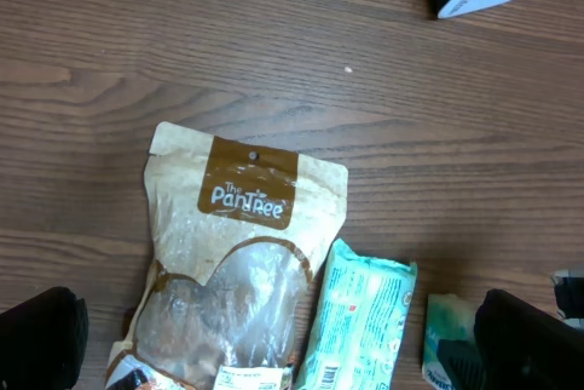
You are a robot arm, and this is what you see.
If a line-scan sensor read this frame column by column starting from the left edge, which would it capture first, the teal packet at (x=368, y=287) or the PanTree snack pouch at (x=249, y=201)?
The PanTree snack pouch
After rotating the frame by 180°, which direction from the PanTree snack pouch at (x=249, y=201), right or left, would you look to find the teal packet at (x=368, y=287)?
Left
